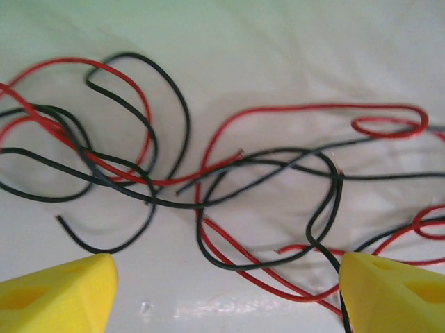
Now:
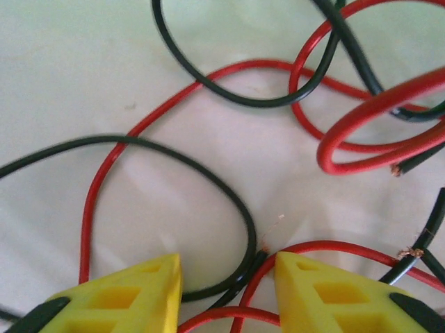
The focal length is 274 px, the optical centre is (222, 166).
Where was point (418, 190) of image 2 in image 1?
[245, 137]
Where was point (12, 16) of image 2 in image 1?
out of view
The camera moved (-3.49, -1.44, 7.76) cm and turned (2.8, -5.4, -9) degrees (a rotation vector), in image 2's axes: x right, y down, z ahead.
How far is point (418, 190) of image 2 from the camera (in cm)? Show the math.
Same point in image 1: (245, 137)
Lens distortion: small
With the camera's turn undone = (245, 137) rotated by (-2.8, 5.4, 9) degrees = (274, 156)
Disparity in x = 274 − 418 = -144 px
Pixels from centre = 274 − 222 = 52 px
Depth = (focal length × move right − pixels from centre × move ahead) / disparity = (274 × (-3.49) − 52 × 7.76) / (-144) = (-956.26 − 403.52) / (-144) = -1359.78 / (-144) = 9.4 cm
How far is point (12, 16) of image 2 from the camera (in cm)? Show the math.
Same point in image 1: out of view, so can't triangulate
Depth ≈ 11.0 cm
